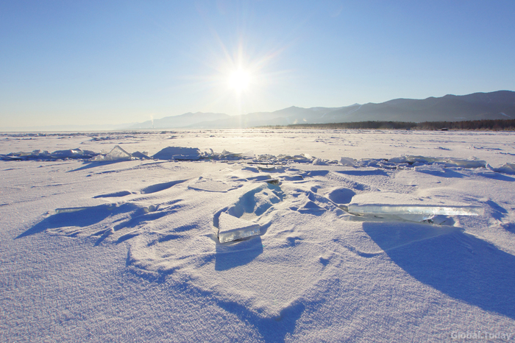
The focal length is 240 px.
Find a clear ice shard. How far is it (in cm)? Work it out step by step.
Location: (415, 210)
Endpoints: (347, 208), (484, 211)
Span in pixels = sqrt((484 - 347)^2 + (211 - 208)^2) = 137 px
True span: about 130.0 cm
Distance from the camera = focal length * true span / span in pixels = 240 * 130.0 / 137 = 227.7 cm
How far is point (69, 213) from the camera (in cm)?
260.2
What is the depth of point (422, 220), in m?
2.35
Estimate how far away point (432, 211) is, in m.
2.28
